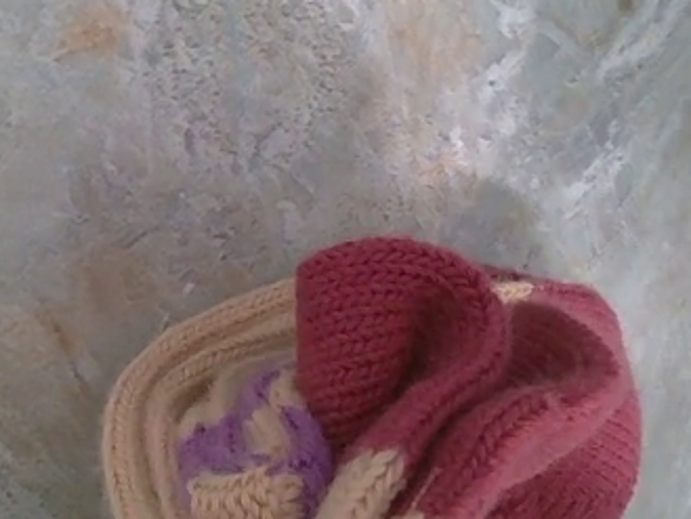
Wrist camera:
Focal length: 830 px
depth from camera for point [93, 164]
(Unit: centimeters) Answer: Point [93, 164] has a depth from the camera of 9.2 cm.
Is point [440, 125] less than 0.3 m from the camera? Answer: yep
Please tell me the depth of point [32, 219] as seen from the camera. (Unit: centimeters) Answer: The camera is separated from point [32, 219] by 8.8 cm.
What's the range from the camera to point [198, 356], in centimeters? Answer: In this image, the depth of point [198, 356] is roughly 10.2 cm.
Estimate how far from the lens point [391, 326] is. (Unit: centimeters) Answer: Seen from the camera, point [391, 326] lies at a depth of 9.8 cm.
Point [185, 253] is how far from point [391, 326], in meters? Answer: From point [391, 326] to point [185, 253] it is 0.027 m.
